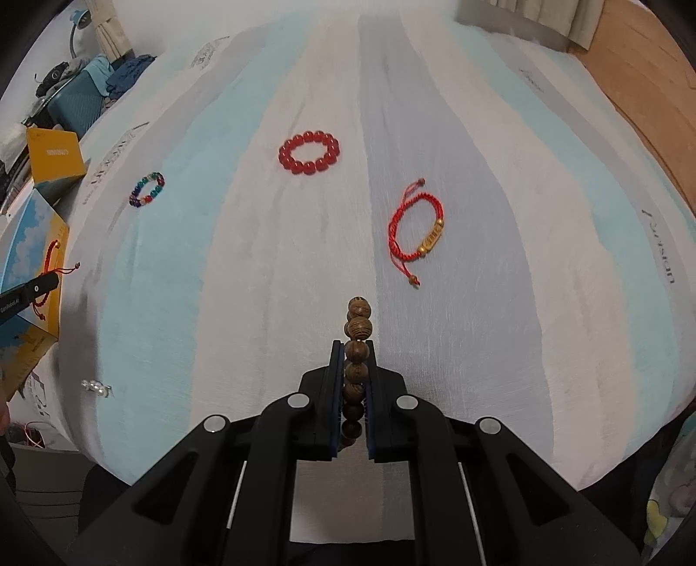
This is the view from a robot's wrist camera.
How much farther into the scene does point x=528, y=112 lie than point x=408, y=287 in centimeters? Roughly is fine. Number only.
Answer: 15
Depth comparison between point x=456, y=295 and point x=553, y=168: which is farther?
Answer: point x=553, y=168
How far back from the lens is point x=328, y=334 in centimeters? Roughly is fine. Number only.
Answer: 19
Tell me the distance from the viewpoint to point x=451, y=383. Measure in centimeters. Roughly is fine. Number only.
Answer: 18
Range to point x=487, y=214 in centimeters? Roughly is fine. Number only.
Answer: 24
